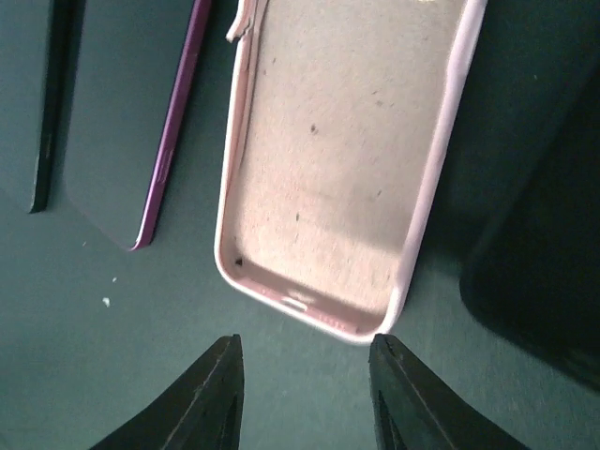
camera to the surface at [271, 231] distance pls 0.143 meters, roughly.
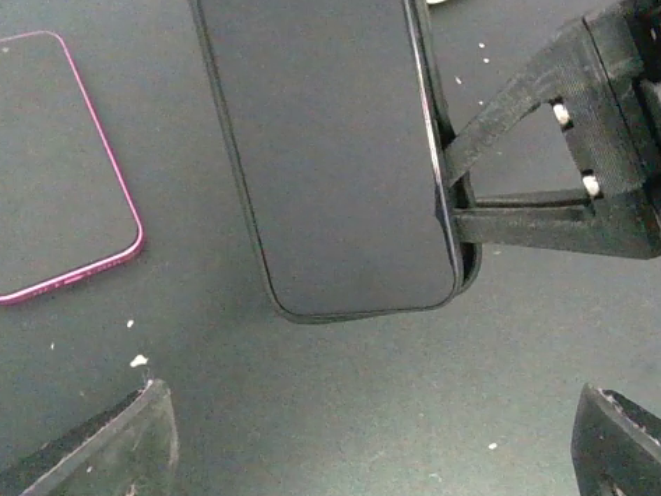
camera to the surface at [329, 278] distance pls 0.191 meters, roughly.
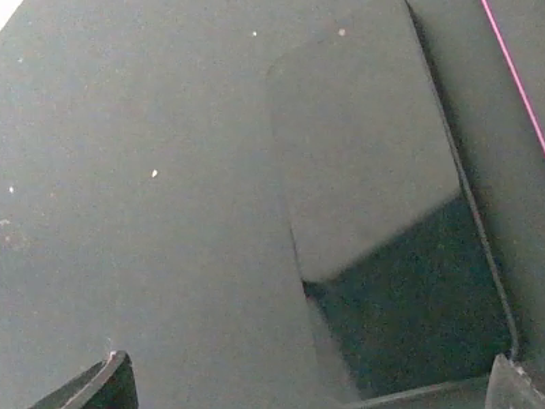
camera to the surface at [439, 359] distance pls 0.162 meters, roughly.
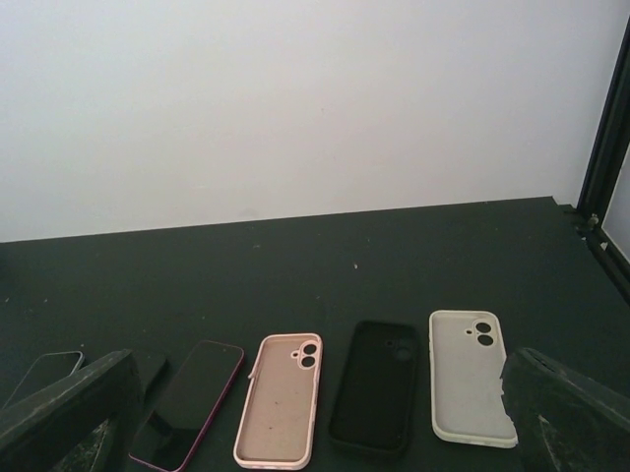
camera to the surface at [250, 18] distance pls 0.502 meters, roughly.
